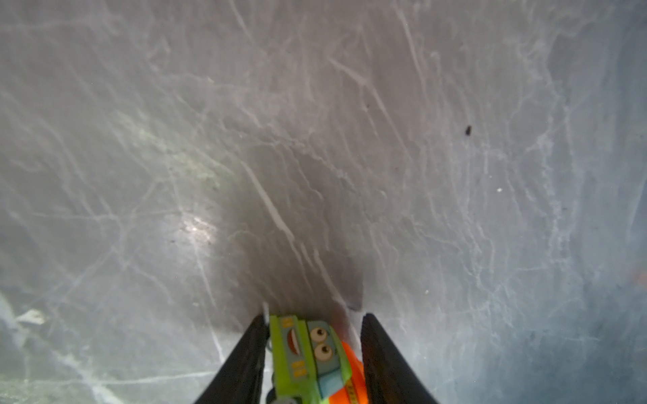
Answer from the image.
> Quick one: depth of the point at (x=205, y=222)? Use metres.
0.079 m
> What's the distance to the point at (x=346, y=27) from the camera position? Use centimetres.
6.9 cm
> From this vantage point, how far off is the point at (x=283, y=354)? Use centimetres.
7.9 cm
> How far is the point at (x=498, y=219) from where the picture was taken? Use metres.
0.100 m
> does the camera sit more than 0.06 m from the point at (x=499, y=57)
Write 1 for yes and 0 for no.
1
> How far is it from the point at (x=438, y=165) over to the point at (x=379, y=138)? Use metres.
0.027 m
